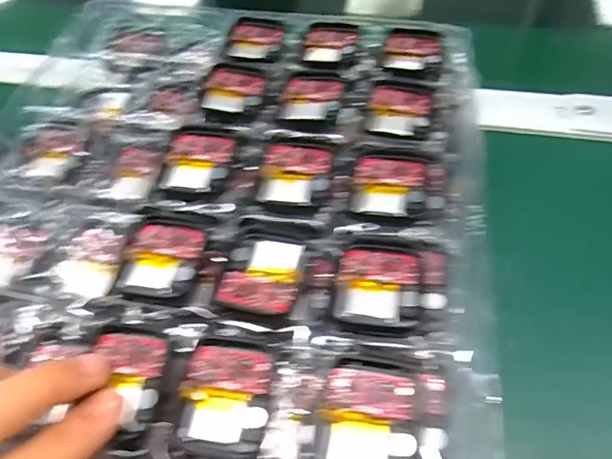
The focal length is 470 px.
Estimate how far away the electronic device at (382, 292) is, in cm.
19.9
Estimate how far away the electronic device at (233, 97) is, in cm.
27.0
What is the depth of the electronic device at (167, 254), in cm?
21.8
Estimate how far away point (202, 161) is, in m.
0.241
